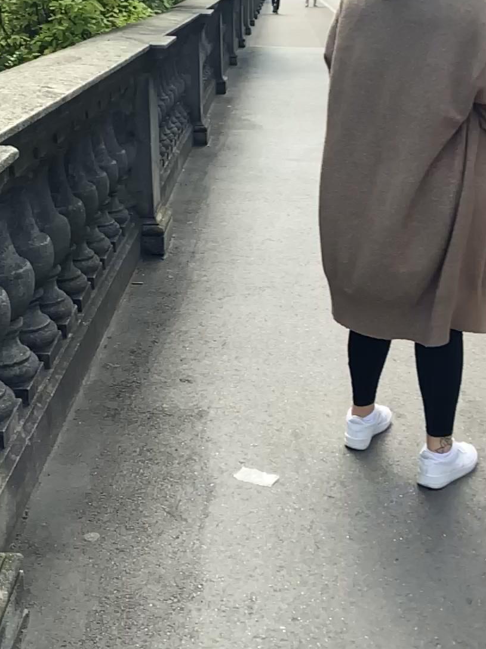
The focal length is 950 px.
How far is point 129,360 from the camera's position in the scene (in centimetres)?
352

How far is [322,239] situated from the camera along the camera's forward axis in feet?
8.48

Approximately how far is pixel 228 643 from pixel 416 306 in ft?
3.29

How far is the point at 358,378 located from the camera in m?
2.74

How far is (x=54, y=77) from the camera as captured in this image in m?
2.85

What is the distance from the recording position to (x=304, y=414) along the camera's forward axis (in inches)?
123

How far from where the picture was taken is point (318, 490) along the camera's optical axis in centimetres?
270

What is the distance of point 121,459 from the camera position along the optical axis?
2.84 m

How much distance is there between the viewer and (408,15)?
2.31 m

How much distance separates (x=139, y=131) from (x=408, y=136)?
2655 millimetres

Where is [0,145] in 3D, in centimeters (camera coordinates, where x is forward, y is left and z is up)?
(185, 48, 35)

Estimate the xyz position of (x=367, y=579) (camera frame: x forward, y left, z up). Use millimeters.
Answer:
(2339, -297, -608)

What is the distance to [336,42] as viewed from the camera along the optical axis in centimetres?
247

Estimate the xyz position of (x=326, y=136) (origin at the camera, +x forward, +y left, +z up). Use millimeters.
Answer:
(2509, -224, 500)

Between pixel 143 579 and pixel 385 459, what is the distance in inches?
34.5

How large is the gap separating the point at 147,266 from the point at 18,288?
1.74 m

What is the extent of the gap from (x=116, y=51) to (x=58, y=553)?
226 centimetres
